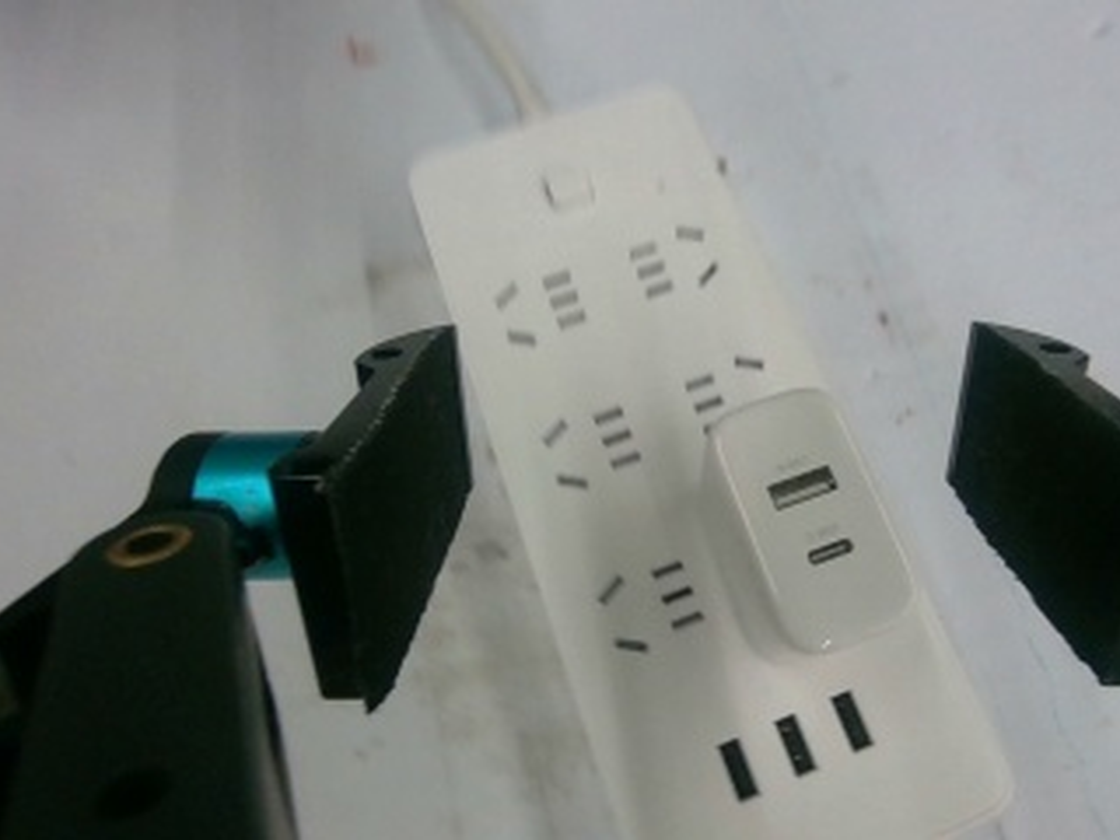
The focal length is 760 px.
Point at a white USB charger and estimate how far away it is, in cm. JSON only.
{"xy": [810, 526], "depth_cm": 13.7}
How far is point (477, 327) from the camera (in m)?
0.205
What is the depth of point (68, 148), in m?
0.263
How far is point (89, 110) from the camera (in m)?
0.268
